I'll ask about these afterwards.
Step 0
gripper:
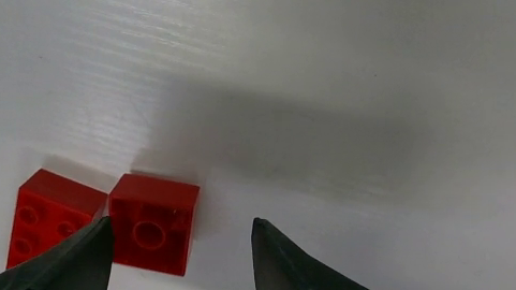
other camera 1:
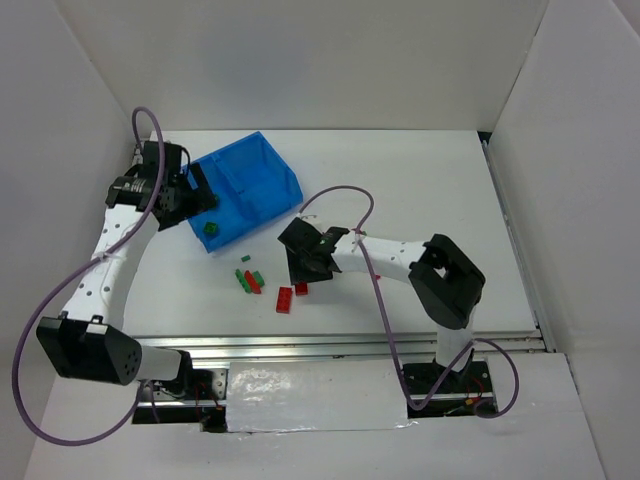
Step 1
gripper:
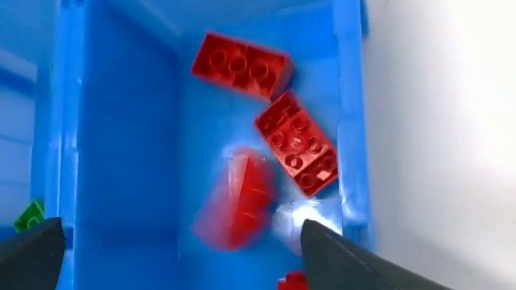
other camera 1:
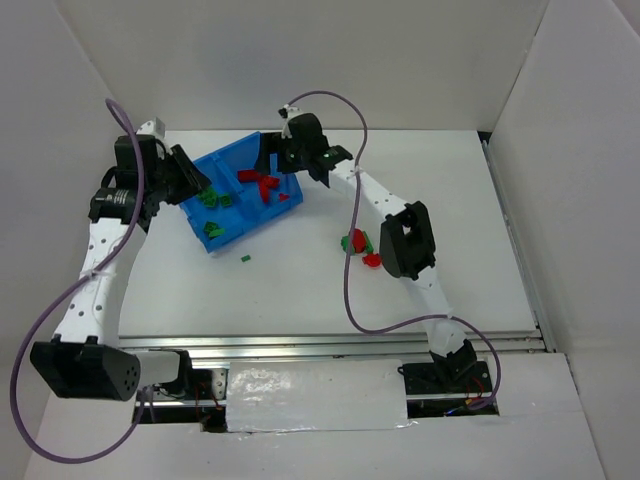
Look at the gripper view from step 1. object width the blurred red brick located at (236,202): 46 mm
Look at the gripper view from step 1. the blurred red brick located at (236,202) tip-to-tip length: 69 mm
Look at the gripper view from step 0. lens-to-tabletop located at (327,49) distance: 142 mm
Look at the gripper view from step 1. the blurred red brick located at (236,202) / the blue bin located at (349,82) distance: 116 mm
